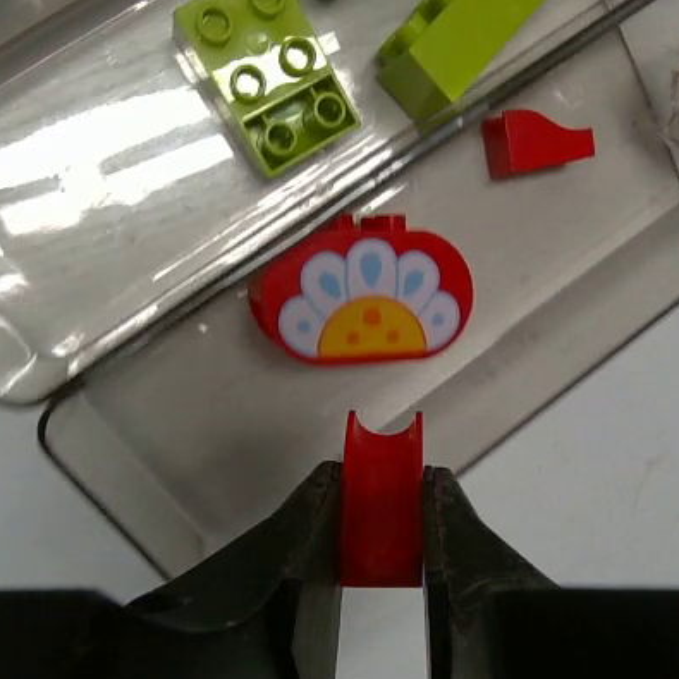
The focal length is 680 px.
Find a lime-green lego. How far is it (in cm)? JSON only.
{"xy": [248, 36], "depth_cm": 18.0}
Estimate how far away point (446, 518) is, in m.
0.11
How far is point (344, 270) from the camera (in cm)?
18.9
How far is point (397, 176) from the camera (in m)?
0.22
